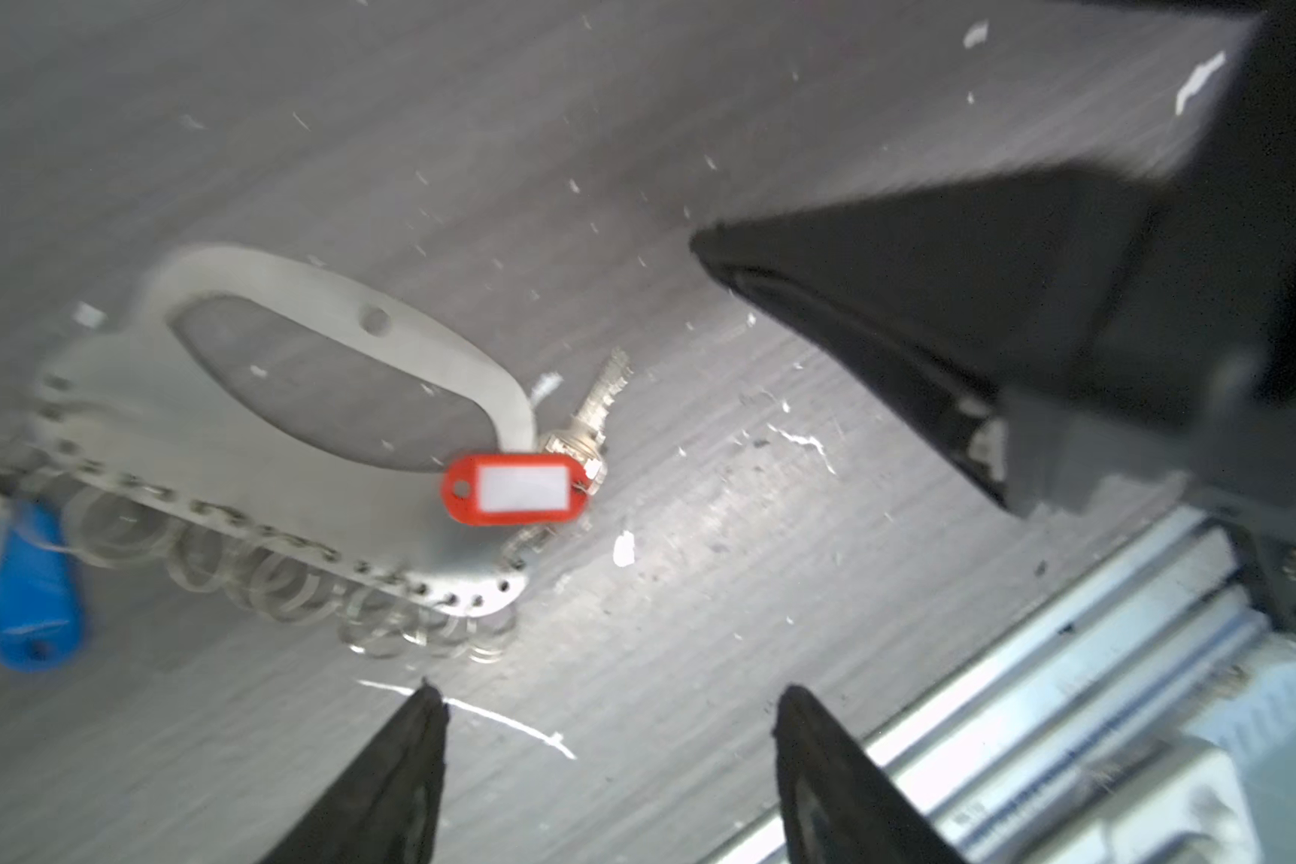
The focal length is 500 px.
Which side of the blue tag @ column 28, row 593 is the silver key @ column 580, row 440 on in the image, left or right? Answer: right
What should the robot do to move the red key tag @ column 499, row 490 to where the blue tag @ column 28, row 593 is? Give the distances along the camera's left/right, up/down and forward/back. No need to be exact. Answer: 13 centimetres to the left, 3 centimetres down, 2 centimetres back
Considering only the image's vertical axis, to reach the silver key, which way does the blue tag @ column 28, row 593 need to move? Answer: up
